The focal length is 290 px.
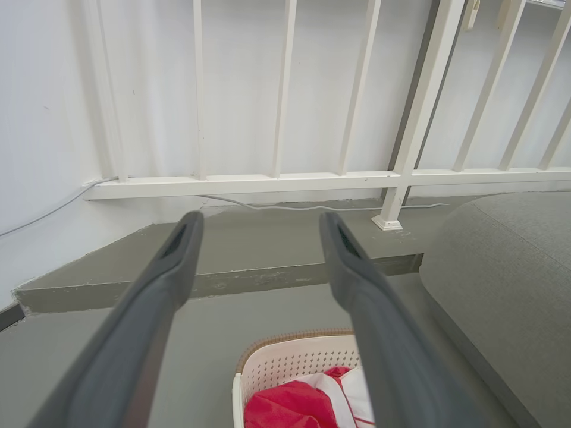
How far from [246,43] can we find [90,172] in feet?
1.832

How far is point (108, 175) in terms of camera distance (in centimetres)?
67.9

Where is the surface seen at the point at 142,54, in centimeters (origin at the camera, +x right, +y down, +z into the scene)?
(-34.5, -38.9, 65.4)

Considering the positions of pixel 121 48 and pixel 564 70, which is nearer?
pixel 121 48

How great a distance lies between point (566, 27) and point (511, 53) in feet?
0.441

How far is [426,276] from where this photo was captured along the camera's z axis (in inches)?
28.16

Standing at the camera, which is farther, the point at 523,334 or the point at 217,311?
the point at 217,311

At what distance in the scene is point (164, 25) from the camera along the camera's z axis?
0.675 meters

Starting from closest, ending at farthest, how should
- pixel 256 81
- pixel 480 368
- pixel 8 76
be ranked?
pixel 8 76, pixel 480 368, pixel 256 81

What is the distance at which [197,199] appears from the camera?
3.216 ft

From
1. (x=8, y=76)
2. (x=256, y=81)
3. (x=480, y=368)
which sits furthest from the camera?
(x=256, y=81)

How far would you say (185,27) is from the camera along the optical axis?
72.7 centimetres

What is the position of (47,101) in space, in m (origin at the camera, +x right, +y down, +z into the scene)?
(-0.471, -0.223, 0.510)

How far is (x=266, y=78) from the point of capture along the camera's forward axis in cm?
88.6

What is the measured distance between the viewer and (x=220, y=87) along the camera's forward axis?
852 millimetres

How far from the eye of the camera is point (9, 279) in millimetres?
559

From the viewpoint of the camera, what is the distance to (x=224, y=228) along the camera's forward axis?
0.900 m

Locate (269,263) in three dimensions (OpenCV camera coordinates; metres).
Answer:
(-0.044, 0.130, 0.778)

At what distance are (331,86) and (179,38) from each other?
1.547 feet

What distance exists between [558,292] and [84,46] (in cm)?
93.1

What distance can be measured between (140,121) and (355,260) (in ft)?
2.591

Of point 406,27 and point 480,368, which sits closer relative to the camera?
point 480,368

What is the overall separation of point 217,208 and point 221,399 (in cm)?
60.6
